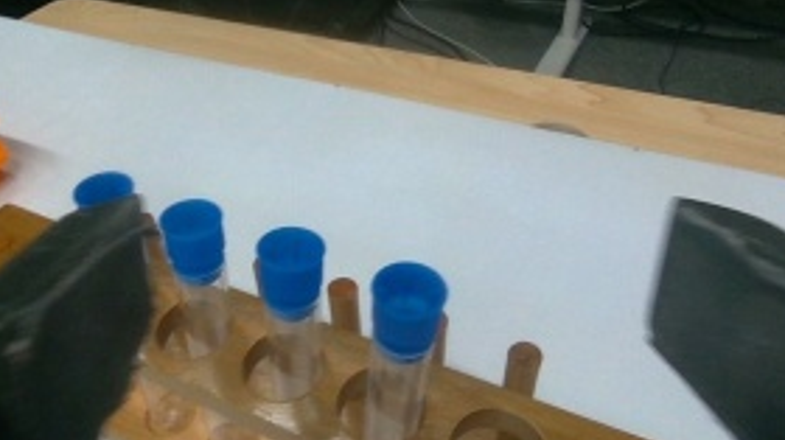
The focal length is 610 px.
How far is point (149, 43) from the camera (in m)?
0.559
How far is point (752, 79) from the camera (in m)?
1.512
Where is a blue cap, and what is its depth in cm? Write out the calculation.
Location: (407, 284)
Edges: (410, 262), (410, 360)
Size in pixels = 360 - 262 = 98 px
Real size: about 2.2 cm
Depth = focal length * real size / size in pixels = 610 * 2.2 / 98 = 13.7 cm
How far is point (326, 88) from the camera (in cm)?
43.8
